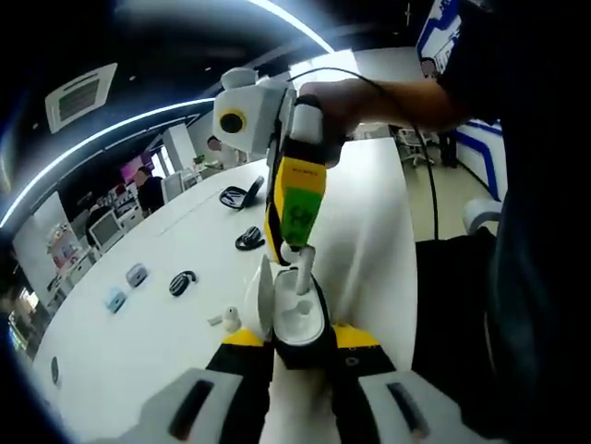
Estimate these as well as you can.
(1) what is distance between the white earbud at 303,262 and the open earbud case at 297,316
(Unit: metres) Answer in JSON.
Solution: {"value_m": 0.030}
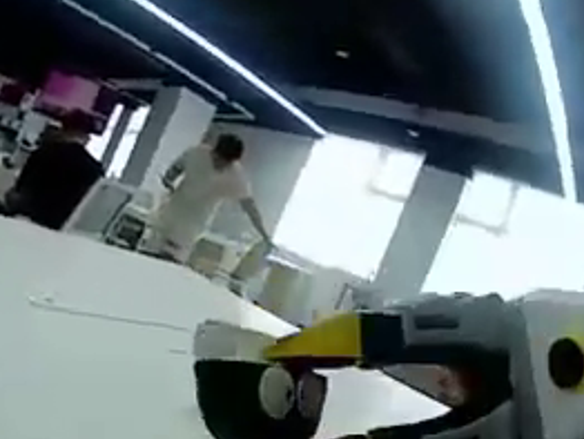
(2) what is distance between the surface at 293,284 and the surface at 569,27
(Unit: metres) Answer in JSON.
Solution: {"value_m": 3.527}
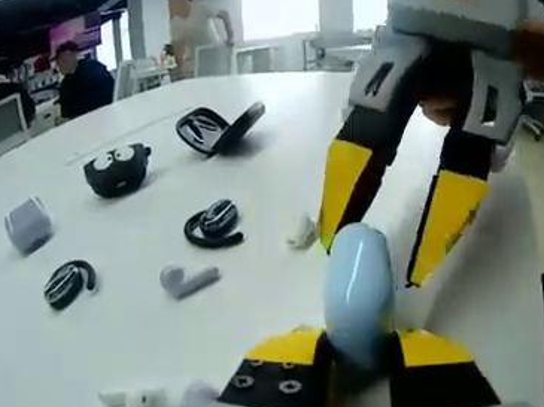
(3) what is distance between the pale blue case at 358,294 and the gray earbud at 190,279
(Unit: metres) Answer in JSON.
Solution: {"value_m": 0.105}
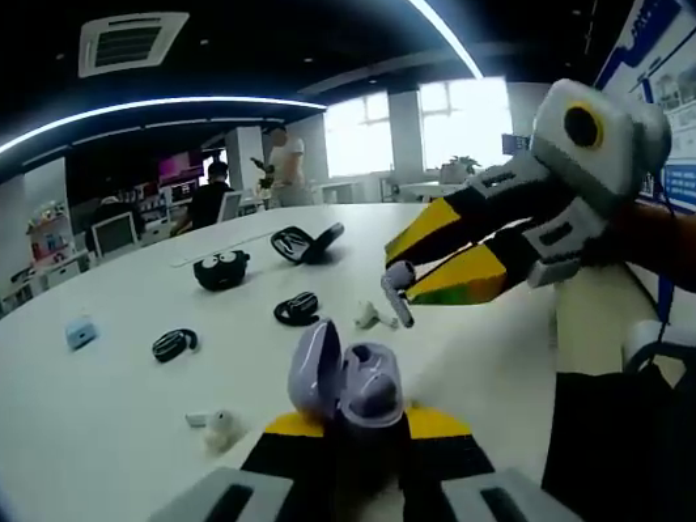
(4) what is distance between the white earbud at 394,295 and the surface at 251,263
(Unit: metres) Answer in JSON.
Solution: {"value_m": 0.323}
